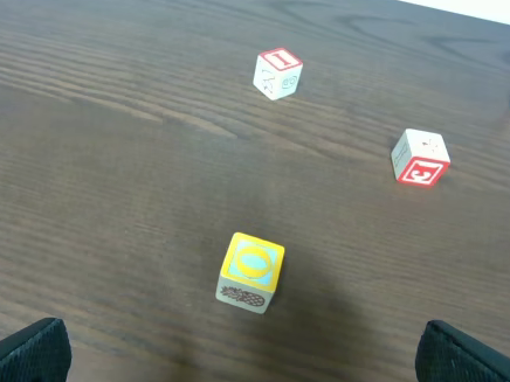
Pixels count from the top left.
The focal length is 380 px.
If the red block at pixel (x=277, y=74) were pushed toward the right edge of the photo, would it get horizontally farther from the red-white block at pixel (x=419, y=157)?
No
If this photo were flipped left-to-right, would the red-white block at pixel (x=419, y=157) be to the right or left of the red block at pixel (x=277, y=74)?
Left
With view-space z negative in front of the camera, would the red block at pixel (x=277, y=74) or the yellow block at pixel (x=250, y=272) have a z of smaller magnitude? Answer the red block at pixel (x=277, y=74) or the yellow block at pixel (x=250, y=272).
The yellow block
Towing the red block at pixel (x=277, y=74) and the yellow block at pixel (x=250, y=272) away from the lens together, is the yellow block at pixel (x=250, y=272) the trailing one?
Yes
